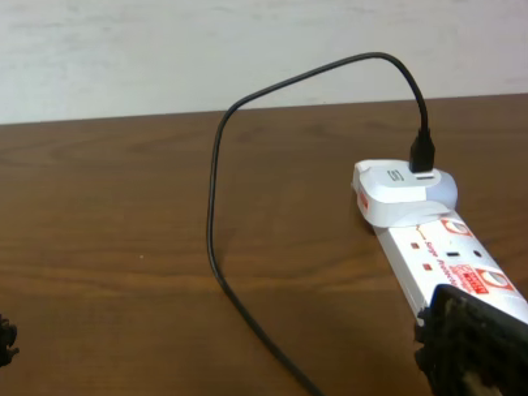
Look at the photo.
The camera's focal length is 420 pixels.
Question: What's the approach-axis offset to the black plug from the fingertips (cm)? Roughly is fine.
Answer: ~23 centimeters

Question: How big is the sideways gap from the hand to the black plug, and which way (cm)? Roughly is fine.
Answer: 17 centimeters right

